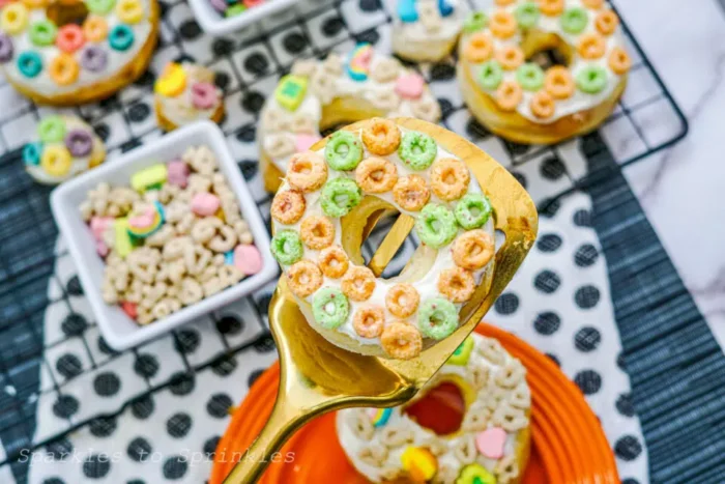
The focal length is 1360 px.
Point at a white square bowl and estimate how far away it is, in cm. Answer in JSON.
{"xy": [121, 175], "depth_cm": 67.9}
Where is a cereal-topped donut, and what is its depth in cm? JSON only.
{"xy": [342, 220], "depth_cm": 50.9}
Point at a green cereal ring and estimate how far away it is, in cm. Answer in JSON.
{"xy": [435, 226], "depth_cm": 49.2}
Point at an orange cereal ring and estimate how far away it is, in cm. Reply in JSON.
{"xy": [472, 249], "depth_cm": 48.6}
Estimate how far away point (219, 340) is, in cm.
69.0
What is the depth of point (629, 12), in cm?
73.1
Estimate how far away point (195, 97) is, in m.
0.697
